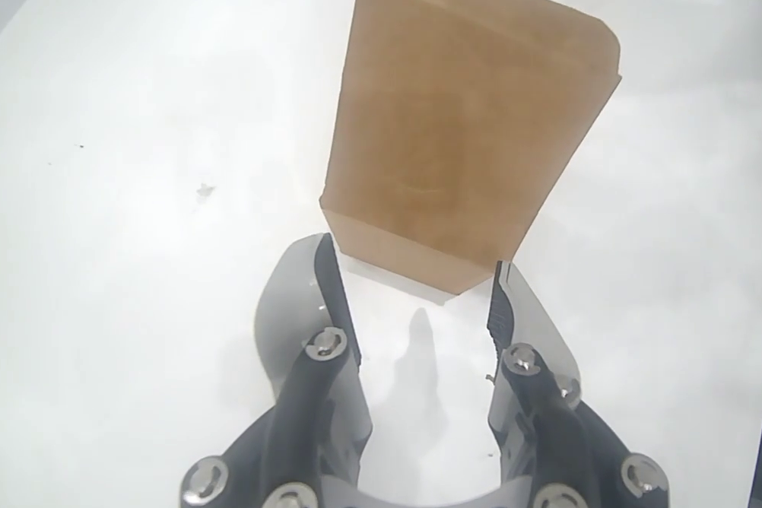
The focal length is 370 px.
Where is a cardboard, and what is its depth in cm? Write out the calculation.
Location: (473, 88)
Edges: (342, 82), (561, 174)
Size in pixels = √((561 - 342)² + (174 - 82)²) = 238 px
Real size ≈ 7.2 cm
Depth = focal length · real size / size in pixels = 370 · 7.2 / 238 = 11.2 cm
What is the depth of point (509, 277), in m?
0.119
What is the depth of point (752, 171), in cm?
29.5
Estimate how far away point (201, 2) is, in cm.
23.7
